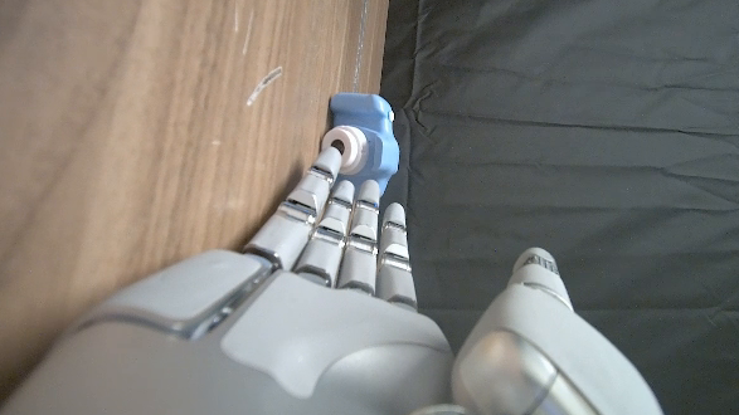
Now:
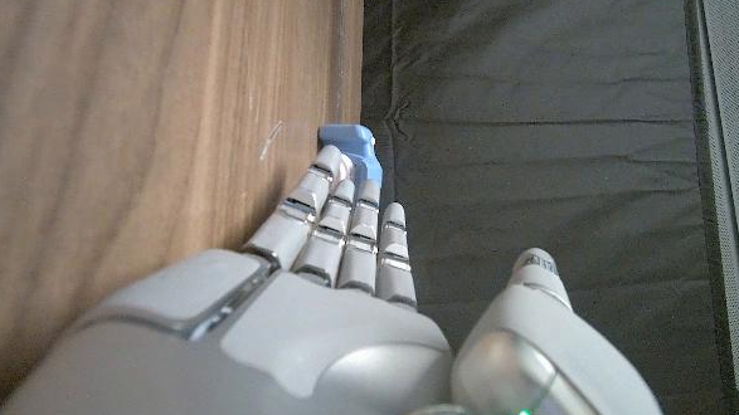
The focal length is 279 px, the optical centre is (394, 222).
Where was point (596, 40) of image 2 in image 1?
[638, 41]
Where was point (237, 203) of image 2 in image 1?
[202, 154]
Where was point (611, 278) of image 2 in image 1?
[636, 299]
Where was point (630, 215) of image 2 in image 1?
[662, 233]
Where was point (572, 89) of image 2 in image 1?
[608, 92]
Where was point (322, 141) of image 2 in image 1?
[333, 112]
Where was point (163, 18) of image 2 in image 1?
out of view
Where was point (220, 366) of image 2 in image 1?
on the gripper
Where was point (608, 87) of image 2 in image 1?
[649, 92]
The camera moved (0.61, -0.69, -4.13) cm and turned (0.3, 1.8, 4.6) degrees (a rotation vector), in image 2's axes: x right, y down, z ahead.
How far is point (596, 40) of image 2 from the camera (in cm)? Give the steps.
In image 1: (638, 41)
Lens distortion: small, but non-square pixels can throw off triangulation
Depth by eye ≈ 79.4 cm
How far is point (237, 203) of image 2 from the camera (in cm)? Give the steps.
In image 1: (202, 154)
Lens distortion: small
Without the rotation = (202, 154) rotated by (-0.3, -1.8, -4.6) degrees = (184, 170)
Disparity in x = 184 - 237 = -53 px
Pixels from centre = 184 - 394 = -210 px
Depth = (focal length · move right - pixels from centre · move ahead) / disparity = (279 · 0.61 - (-210) · (-4.13)) / (-53) = (170.19 - 867.3) / (-53) = -697.11 / (-53) = 13.2 cm
